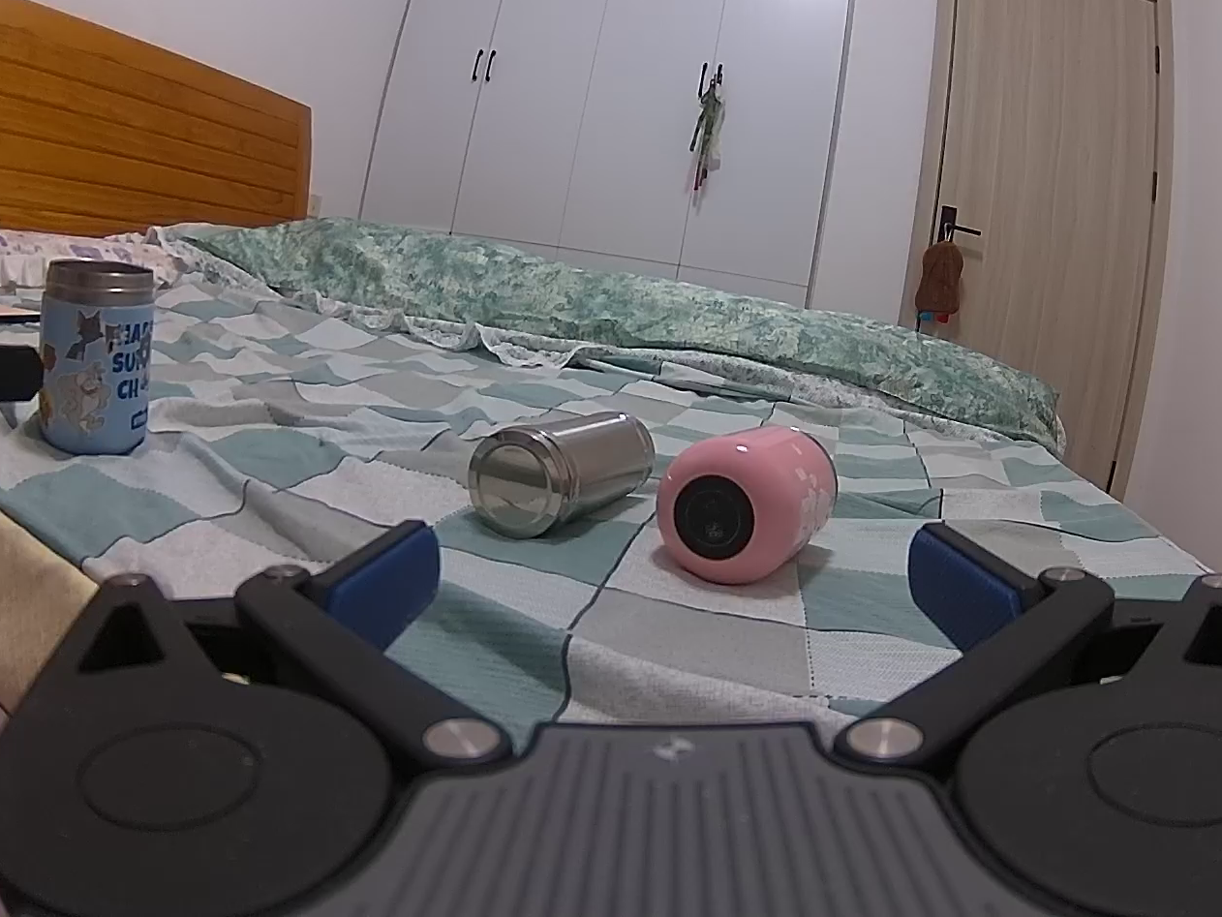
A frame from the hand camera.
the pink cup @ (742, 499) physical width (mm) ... 78
